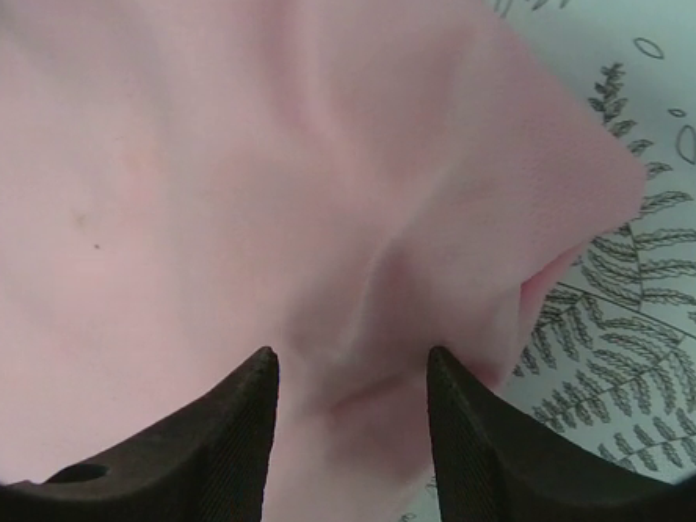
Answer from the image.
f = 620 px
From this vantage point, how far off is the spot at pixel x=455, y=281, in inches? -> About 5.3in
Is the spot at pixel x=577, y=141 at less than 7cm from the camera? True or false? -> False
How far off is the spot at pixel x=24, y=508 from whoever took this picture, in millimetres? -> About 42mm
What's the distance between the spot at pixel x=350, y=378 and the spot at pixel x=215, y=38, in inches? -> About 3.4in
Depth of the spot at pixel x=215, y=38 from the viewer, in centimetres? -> About 14.0cm
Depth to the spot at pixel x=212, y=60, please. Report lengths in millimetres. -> About 141mm
